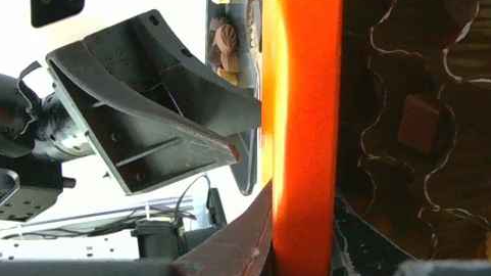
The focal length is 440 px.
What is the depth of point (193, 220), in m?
0.829
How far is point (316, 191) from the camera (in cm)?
8.6
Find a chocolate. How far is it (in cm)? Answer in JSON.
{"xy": [422, 136], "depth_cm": 17.3}
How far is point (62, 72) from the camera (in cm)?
25.1
